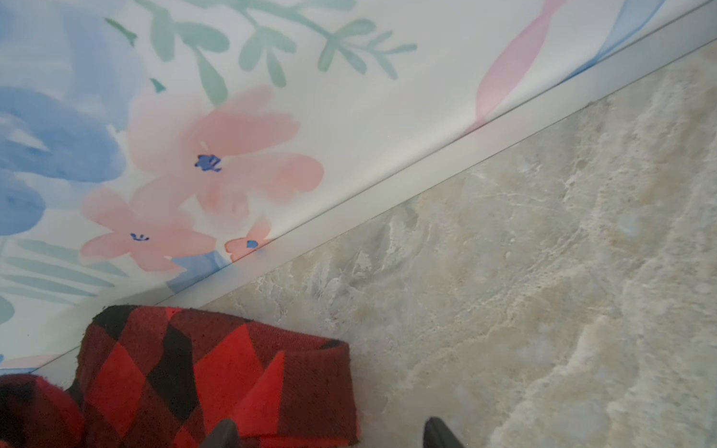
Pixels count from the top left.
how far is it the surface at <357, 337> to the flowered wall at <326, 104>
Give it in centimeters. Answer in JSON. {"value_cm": 10.8}
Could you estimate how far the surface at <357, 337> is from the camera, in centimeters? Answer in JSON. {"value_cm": 15.7}
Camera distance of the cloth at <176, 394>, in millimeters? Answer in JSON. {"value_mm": 144}
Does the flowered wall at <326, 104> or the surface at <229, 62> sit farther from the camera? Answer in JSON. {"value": "flowered wall at <326, 104>"}
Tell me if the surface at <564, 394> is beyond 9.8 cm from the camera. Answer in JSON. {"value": true}
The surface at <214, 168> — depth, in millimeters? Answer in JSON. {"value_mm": 164}
